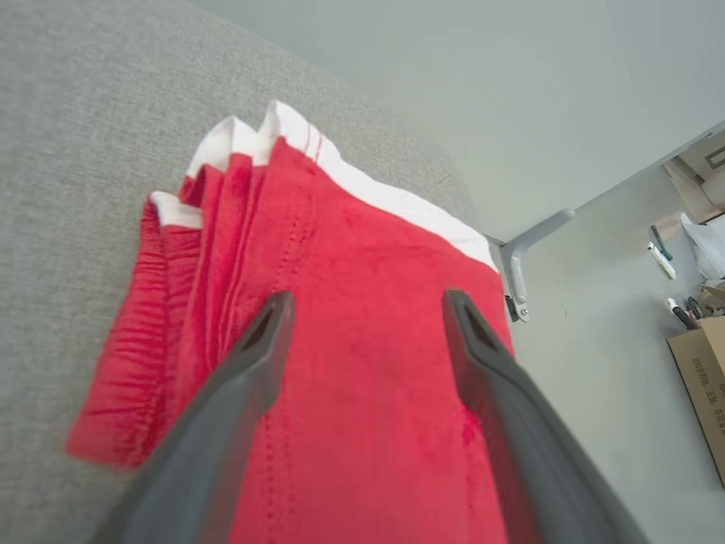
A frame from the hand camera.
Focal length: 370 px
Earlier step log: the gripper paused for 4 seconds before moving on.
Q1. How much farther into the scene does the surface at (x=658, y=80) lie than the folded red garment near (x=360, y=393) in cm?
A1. 47.6 centimetres

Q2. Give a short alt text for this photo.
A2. Gripper over red fabric with white trim

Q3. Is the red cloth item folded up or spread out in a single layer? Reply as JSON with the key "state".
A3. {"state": "folded"}

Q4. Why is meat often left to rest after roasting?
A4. Resting helps the meat hold on to its juices when it is cut.

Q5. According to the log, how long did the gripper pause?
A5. The gripper paused for 4 seconds.

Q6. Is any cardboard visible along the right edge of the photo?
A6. Yes, a cardboard box

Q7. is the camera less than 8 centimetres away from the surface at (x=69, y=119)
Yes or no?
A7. no

